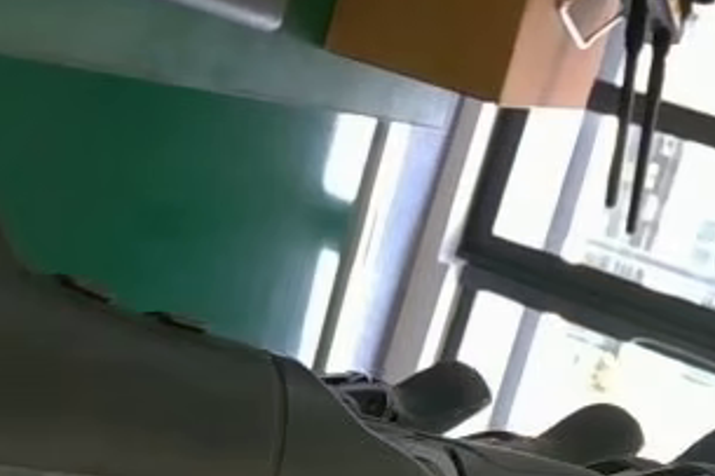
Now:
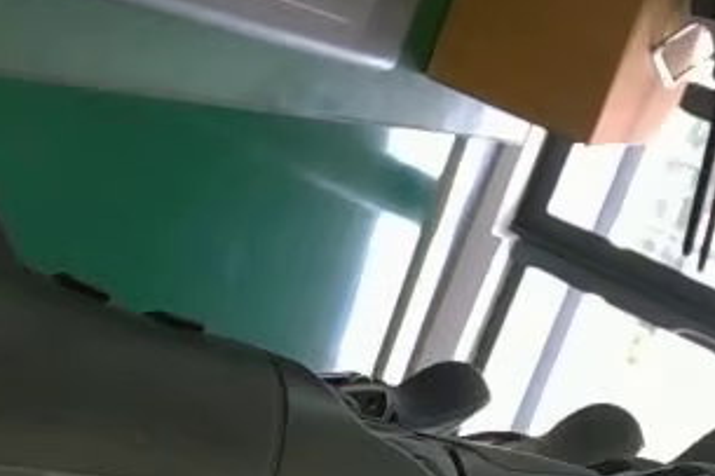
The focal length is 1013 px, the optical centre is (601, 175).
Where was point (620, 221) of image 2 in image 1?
[570, 239]
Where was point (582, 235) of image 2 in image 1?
[532, 254]
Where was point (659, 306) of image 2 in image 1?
[618, 319]
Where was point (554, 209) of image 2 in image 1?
[500, 230]
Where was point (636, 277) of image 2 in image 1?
[592, 293]
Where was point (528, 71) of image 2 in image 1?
[429, 31]
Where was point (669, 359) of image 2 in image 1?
[629, 371]
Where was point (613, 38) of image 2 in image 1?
out of view
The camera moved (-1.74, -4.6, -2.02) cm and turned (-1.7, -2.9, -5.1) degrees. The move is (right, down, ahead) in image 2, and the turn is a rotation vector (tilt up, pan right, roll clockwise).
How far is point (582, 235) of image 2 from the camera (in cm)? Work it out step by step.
In image 1: (532, 254)
Lens distortion: small
Corrected for the turn = (532, 254) rotated by (1.7, 2.9, 5.1) degrees = (578, 220)
Shift in y = 220 - 235 = -15 px
Pixels from centre = 220 - 175 = 45 px
Depth = (focal length · move down - pixels from centre · move ahead) / shift = (1013 · (-4.6) - 45 · (-2.02)) / (-15) = (-4659.8 - (-90.9)) / (-15) = -4568.9 / (-15) = 304.6 cm
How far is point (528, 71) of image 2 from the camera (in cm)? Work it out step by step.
In image 1: (429, 31)
Lens distortion: small
Corrected for the turn = (429, 31) rotated by (1.7, 2.9, 5.1) degrees = (495, -11)
Shift in y = -11 - 71 = -82 px
Pixels from centre = -11 - 175 = -186 px
Depth = (focal length · move down - pixels from centre · move ahead) / shift = (1013 · (-4.6) - (-186) · (-2.02)) / (-82) = (-4659.8 - 375.72) / (-82) = -5035.52 / (-82) = 61.4 cm
